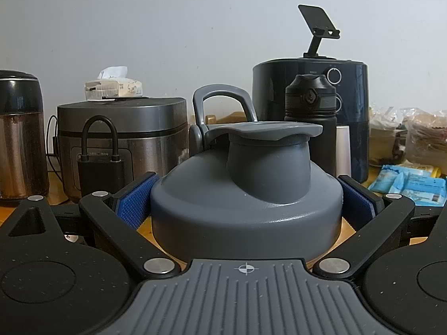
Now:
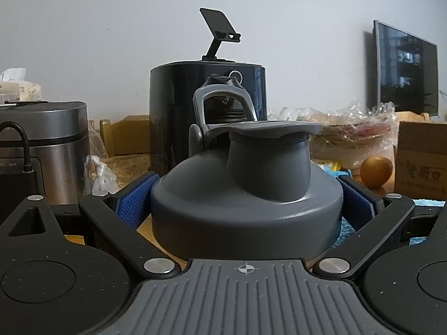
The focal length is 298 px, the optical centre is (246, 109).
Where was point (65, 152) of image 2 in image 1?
[157, 144]
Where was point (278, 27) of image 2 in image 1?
[386, 22]
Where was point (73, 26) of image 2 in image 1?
[177, 26]
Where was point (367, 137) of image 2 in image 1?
out of view
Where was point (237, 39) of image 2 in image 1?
[337, 36]
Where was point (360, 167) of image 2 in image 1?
out of view
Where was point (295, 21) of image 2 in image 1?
[403, 16]
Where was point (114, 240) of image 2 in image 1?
on the gripper
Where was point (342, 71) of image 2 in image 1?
out of view
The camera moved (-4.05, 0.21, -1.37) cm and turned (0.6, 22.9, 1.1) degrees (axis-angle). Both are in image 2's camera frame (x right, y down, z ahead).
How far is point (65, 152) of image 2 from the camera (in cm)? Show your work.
In image 1: (157, 144)
Lens distortion: too large to triangulate
Depth by eye: about 40.1 cm
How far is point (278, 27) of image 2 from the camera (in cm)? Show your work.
In image 1: (386, 22)
Lens distortion: too large to triangulate
Depth by eye: about 124.0 cm
